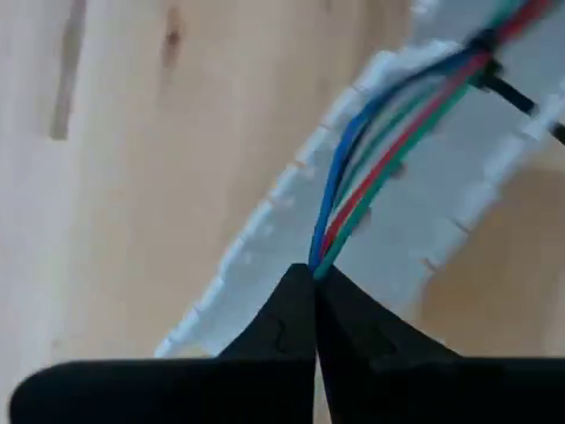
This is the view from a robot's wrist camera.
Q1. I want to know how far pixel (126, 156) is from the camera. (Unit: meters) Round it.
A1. 0.19

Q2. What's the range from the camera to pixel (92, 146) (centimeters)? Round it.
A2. 19

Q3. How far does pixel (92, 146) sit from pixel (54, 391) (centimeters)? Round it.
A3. 18

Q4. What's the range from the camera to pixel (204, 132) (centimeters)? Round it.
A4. 18

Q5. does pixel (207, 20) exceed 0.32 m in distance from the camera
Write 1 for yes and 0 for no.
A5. 0

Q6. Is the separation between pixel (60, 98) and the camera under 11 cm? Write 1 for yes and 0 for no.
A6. 0

